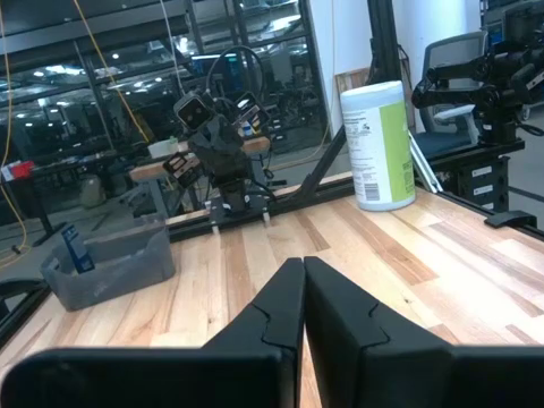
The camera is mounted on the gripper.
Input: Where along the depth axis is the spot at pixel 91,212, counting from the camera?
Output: Roughly 390.8 centimeters.
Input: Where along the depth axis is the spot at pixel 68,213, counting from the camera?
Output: Roughly 405.1 centimeters.
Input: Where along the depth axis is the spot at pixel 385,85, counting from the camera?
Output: Roughly 60.4 centimeters.
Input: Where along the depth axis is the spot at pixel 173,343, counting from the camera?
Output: Roughly 42.6 centimeters.
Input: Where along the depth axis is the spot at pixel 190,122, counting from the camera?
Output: Roughly 59.3 centimeters.
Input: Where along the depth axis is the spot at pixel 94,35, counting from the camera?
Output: Roughly 365.6 centimeters.
